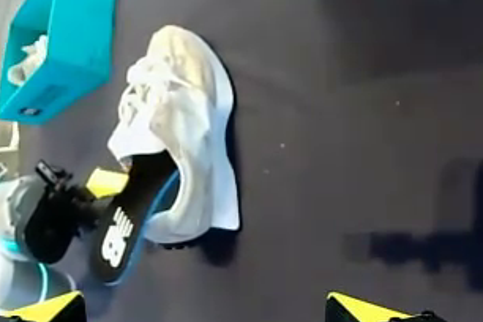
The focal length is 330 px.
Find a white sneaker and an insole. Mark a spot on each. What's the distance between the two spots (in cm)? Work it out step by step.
White sneaker: pixel (175, 106), depth ≈ 35.6 cm
Insole: pixel (150, 183), depth ≈ 33.1 cm
Gap in the image plane ≈ 8.7 cm
Depth gap = 35.6 − 33.1 = 2.5 cm
Straight-line distance = √(gap in the image plane² + depth gap²) = √(8.7² + 2.5²) = 9.1 cm
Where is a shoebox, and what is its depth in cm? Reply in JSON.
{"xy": [70, 3], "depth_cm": 53.0}
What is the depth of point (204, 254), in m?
0.422
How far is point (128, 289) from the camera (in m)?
0.529
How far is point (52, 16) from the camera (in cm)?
49.9
